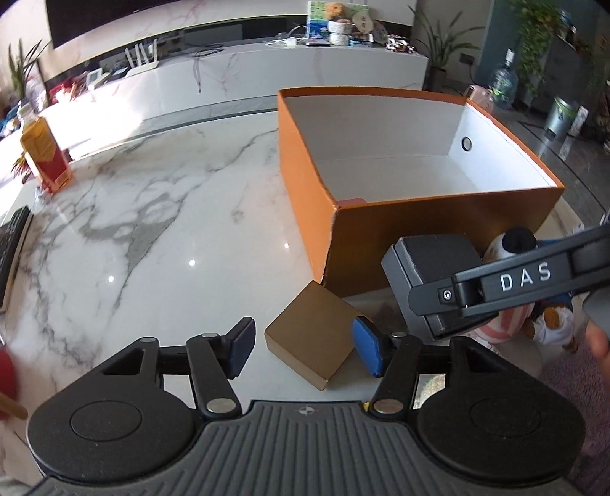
[request] What distance is the spot at (142, 50) from the camera at? No need to be exact. Write numbers in words.
[reply] One hundred fourteen centimetres
[request] What distance is the spot at (264, 305) from the camera at? No need to be exact. Write numbers in words.
[reply] Twenty-six centimetres
[request] What distance is the spot at (235, 258) from the camera at? No need to be exact. Write numbers in words.
[reply] Twenty-nine centimetres
[request] What distance is the spot at (376, 425) from the camera at? No need to be exact. Write numbers in words.
[reply] Five centimetres
[request] What distance is the spot at (522, 229) from the camera at? No need to be exact. Write numbers in words.
[reply] Twenty centimetres
[request] What distance is the spot at (127, 206) from the camera at? No need to be exact. Write numbers in words.
[reply] Thirty-four centimetres
